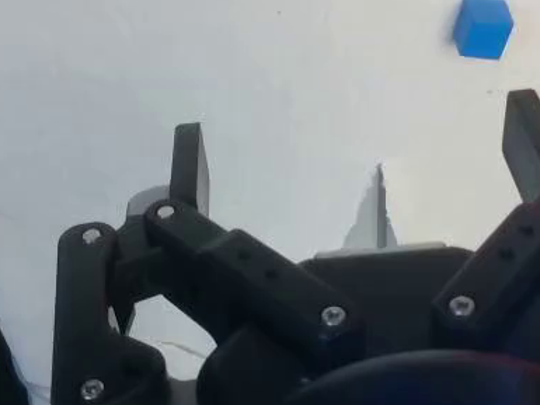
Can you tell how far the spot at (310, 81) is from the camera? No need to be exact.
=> 0.64 metres
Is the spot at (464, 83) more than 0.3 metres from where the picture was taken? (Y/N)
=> Y
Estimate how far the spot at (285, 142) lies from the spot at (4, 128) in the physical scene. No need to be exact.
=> 0.22 metres
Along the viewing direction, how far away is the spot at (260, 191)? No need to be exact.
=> 0.72 metres
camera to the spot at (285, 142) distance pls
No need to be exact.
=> 0.68 metres
